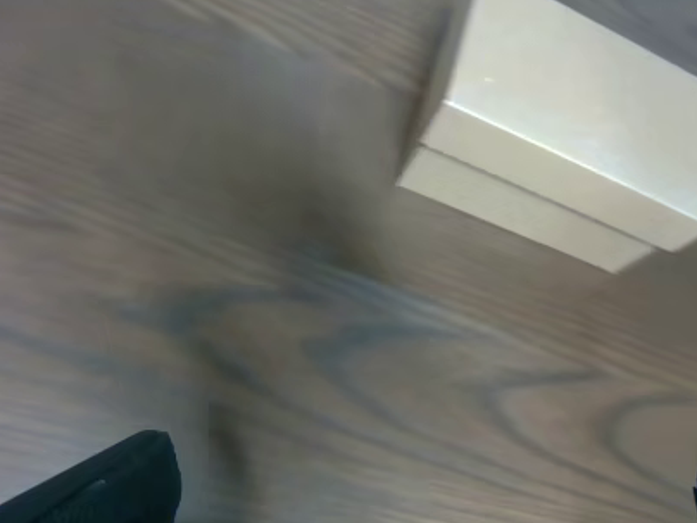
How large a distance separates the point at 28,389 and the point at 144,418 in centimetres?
5.7

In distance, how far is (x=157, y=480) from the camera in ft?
0.318

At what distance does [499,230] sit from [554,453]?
164 millimetres

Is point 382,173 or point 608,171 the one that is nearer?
point 608,171

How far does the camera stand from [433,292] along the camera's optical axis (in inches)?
15.07

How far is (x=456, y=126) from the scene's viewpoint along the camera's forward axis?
0.326 m

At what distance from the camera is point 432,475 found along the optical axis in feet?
1.108

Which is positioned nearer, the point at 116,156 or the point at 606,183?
the point at 606,183

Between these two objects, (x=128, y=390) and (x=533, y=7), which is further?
(x=533, y=7)

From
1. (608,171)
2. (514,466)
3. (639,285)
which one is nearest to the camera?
(608,171)

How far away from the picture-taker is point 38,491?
0.078 metres

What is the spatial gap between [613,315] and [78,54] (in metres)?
0.416

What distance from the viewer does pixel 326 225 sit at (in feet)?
1.258

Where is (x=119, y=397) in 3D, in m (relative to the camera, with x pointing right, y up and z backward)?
(-0.120, -0.073, -0.319)

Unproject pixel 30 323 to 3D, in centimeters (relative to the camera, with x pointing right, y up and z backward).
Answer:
(-16.6, -3.3, -32.4)

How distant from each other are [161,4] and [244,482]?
327 millimetres

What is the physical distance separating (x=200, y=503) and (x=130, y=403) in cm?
6.5

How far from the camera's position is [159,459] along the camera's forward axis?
98 millimetres

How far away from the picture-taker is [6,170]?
0.352 m

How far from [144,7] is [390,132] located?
0.623 feet

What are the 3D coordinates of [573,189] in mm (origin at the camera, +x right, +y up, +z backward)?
(145, 47, -344)

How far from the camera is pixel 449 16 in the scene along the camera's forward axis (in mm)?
485

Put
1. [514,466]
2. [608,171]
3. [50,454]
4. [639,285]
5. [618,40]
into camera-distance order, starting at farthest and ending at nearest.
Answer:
[639,285]
[618,40]
[514,466]
[608,171]
[50,454]
